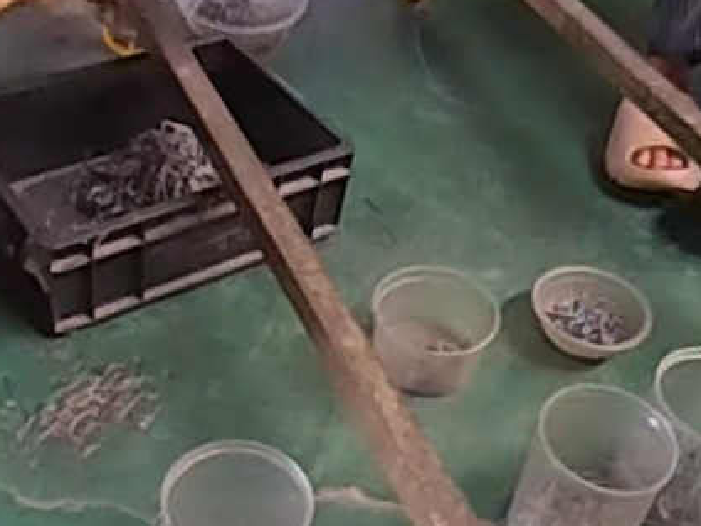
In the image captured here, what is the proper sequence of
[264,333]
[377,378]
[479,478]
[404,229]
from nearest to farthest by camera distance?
1. [377,378]
2. [479,478]
3. [264,333]
4. [404,229]

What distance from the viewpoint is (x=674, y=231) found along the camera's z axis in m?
1.250

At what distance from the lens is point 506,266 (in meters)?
1.174

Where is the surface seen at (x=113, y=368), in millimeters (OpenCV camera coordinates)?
(-215, 96, 1009)

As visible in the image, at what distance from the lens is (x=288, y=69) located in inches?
55.59

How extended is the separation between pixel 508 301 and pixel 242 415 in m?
0.307

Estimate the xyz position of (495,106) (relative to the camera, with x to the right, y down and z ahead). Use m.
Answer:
(0.179, -0.193, 1.401)

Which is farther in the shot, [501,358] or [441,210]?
[441,210]

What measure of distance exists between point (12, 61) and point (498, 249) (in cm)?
62.1

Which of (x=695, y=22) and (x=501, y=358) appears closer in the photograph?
(x=501, y=358)

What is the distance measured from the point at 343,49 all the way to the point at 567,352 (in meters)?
0.578

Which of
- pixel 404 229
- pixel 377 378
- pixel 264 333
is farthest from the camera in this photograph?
pixel 404 229

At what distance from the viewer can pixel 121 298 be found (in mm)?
1040

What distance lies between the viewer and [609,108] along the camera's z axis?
1396 millimetres

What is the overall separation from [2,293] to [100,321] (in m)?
0.106

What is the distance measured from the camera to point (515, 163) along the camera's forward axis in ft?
4.295

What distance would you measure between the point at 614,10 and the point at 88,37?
2.374 feet

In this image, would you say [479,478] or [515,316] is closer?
[479,478]

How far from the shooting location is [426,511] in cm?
74.8

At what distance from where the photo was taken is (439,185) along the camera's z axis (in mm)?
1242

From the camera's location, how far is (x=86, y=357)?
1.012 metres

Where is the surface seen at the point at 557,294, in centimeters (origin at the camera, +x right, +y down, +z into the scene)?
(20.4, 3.2, 111.3)

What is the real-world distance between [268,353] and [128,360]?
0.425 ft
